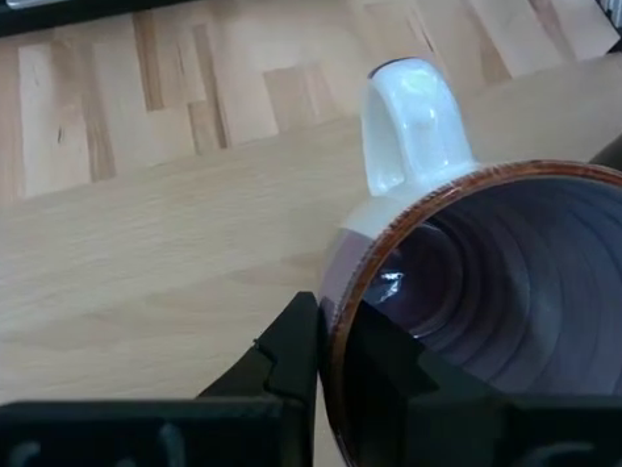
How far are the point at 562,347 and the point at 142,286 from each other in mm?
179

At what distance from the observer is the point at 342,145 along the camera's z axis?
246 millimetres

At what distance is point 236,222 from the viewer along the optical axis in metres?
0.226

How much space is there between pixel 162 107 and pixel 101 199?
0.338ft

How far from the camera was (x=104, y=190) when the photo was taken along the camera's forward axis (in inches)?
8.96

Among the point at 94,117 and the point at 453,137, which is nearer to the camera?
the point at 453,137

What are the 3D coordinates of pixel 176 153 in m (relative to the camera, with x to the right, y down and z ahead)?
(-0.092, -0.055, 0.287)

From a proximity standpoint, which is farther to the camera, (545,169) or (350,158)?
(350,158)

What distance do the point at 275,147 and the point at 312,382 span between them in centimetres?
19.4

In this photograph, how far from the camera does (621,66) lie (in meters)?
0.287

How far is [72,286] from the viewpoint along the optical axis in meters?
0.208

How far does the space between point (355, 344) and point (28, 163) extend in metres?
0.292

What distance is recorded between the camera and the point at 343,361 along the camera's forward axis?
81mm

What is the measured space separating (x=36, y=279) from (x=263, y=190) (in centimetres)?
12.6

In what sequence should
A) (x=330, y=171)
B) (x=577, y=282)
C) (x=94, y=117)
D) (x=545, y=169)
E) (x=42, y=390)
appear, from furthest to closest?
1. (x=94, y=117)
2. (x=330, y=171)
3. (x=42, y=390)
4. (x=577, y=282)
5. (x=545, y=169)

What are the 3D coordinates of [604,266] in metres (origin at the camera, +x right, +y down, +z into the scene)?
(0.074, 0.008, 0.111)

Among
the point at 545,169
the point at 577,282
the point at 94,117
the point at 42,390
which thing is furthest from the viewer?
the point at 94,117

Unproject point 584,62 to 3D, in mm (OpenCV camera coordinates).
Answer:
(178, -112, 287)

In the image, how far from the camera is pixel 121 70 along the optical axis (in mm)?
308

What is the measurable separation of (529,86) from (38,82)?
1.115ft

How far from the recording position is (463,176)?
0.277 ft

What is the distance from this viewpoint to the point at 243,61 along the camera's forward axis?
31.6cm

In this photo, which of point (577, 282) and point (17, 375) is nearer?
point (577, 282)
